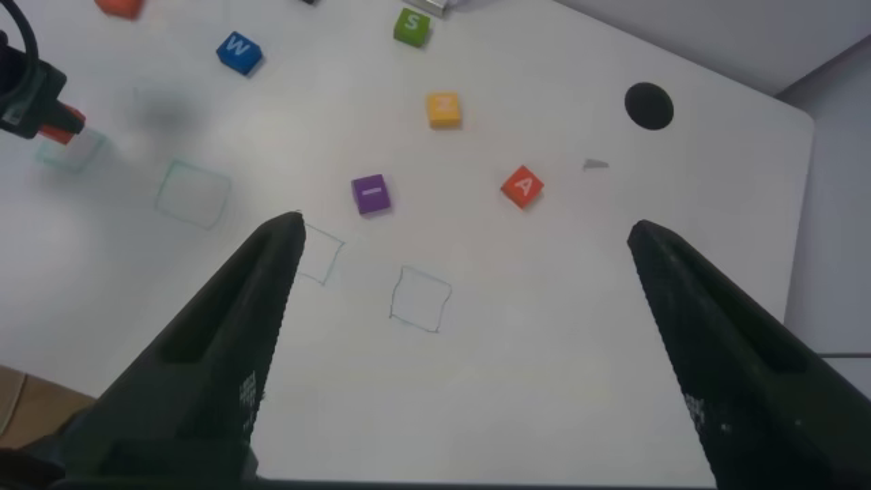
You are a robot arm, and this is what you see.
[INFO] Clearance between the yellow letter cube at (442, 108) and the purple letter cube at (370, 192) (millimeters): 77
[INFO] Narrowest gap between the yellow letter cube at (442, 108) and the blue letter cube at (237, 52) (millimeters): 167
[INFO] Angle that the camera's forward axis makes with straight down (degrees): 16
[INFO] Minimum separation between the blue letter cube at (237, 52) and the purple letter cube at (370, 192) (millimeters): 153
